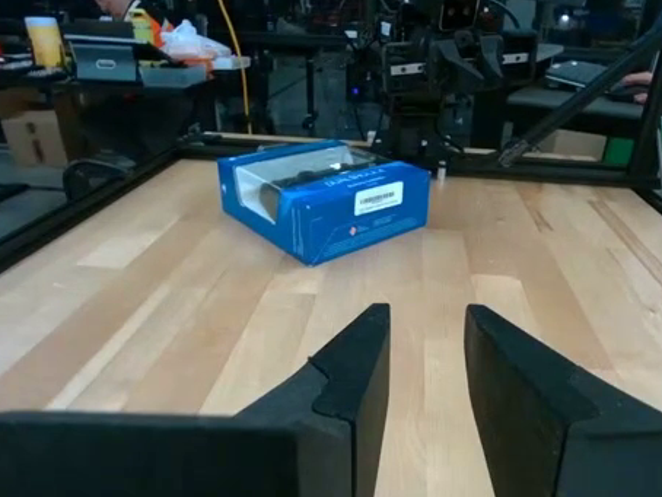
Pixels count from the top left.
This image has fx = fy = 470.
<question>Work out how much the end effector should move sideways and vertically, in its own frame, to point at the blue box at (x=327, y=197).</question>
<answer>Left: 6.7 cm, down: 5.9 cm.</answer>
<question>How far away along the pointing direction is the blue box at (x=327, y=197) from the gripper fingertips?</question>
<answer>Approx. 34.8 cm.</answer>
